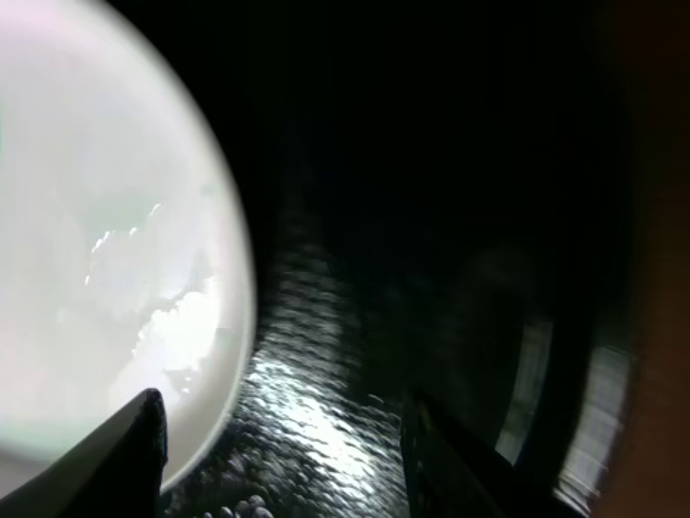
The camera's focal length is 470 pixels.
* **the white plate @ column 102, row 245 height off gripper centerline, wrist view:** Up: 0.011 meters
* **end effector lateral offset to the white plate:** Left: 0.057 meters
* **remaining stroke from the jaw tips to the white plate:** 0.068 meters
